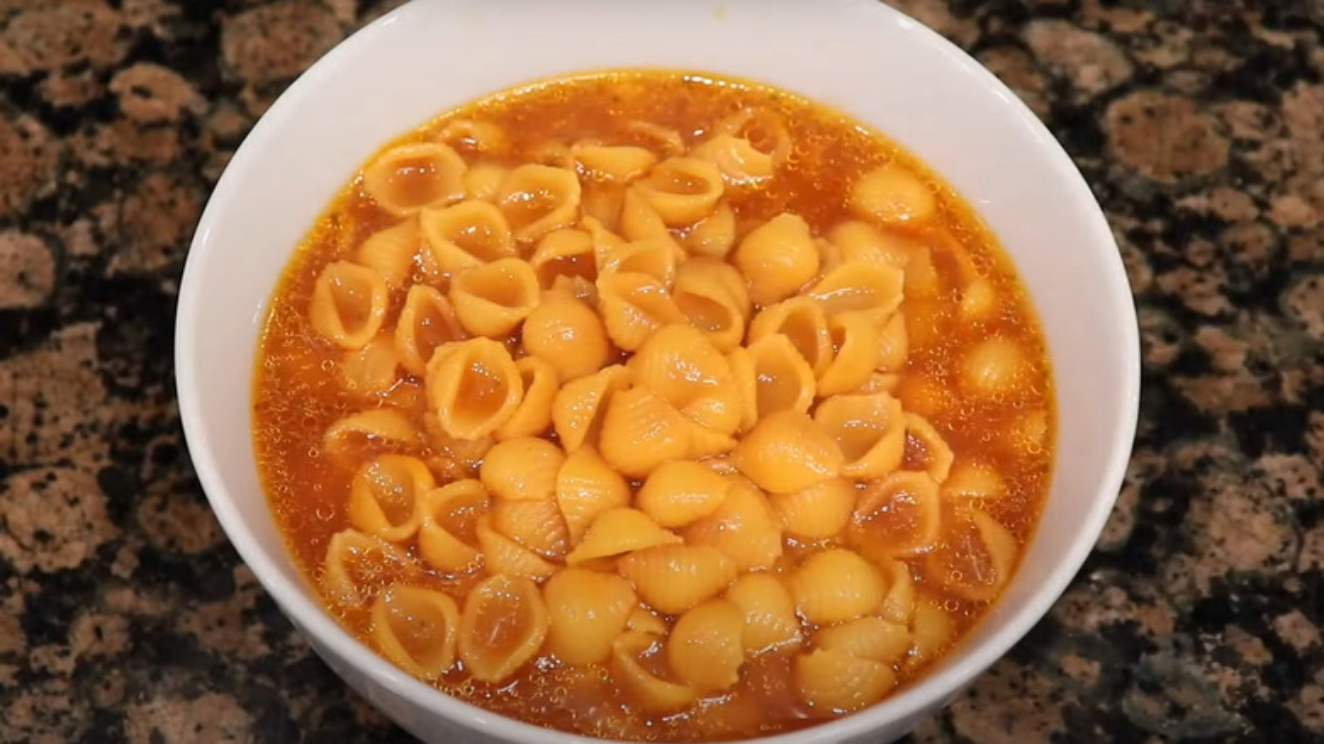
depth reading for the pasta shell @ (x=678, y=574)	15 in.
